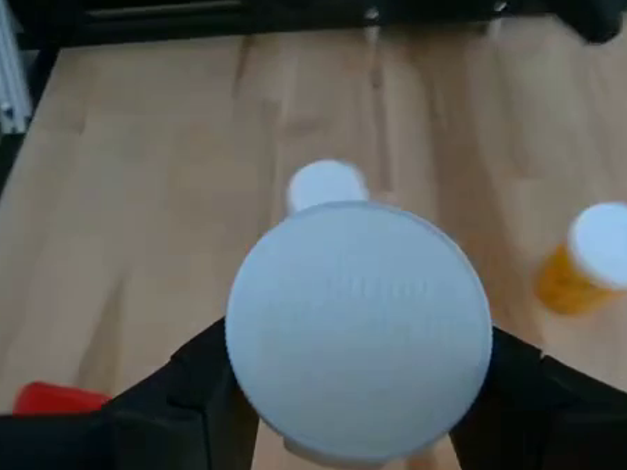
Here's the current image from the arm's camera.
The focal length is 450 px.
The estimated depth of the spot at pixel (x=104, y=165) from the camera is 367 mm.
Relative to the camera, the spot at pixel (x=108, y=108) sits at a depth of 397 mm.
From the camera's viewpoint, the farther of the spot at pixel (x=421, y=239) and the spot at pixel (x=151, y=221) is the spot at pixel (x=151, y=221).
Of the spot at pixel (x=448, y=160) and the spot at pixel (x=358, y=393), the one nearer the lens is the spot at pixel (x=358, y=393).
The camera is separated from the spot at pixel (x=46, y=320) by 307 mm.
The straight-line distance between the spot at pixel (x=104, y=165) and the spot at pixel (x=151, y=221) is 74 mm.
